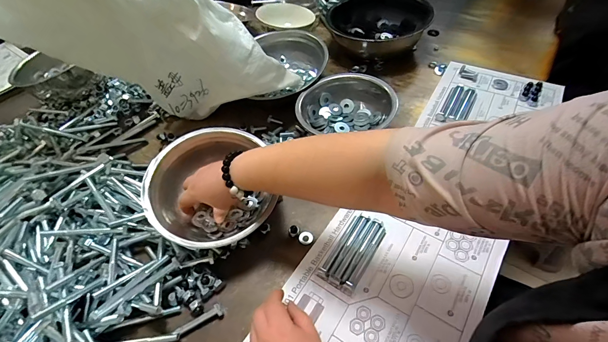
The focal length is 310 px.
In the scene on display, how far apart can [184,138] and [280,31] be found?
0.381 meters

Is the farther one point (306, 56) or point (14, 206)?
point (306, 56)

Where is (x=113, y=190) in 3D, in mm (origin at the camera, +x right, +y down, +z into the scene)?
(-306, 32, 504)

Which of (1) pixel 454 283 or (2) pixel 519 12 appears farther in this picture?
(2) pixel 519 12

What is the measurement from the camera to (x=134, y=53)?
0.518 meters

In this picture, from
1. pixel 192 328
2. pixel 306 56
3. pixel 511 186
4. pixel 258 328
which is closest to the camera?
pixel 511 186

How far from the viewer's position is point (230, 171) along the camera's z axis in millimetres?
381

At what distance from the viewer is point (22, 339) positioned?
14.81 inches

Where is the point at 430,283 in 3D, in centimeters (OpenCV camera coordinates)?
(16.5, 14.7, 41.0)

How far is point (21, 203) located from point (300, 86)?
0.478 m

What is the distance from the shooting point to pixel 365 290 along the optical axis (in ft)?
1.344

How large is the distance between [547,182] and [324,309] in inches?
11.55

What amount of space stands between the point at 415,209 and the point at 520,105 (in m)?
0.508

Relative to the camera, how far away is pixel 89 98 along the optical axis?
668mm

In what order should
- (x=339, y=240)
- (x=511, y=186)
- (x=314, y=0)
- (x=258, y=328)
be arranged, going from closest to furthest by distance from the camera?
1. (x=511, y=186)
2. (x=258, y=328)
3. (x=339, y=240)
4. (x=314, y=0)

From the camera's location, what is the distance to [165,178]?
1.591ft

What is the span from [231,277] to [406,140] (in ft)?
0.988

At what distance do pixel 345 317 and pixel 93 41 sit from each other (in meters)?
0.553

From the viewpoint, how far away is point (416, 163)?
261mm

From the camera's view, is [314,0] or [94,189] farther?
[314,0]

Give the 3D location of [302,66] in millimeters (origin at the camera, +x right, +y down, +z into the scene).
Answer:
(-3, -240, 719)

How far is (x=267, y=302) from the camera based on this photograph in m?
0.362

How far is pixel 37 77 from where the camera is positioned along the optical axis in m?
0.681
